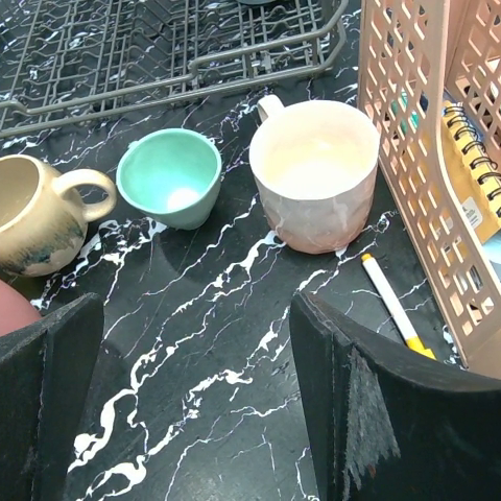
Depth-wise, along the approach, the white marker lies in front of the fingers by 112 mm.
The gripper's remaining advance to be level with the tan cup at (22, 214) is 150 mm.
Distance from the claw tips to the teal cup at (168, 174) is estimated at 260 mm.
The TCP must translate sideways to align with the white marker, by 127 mm to the right.
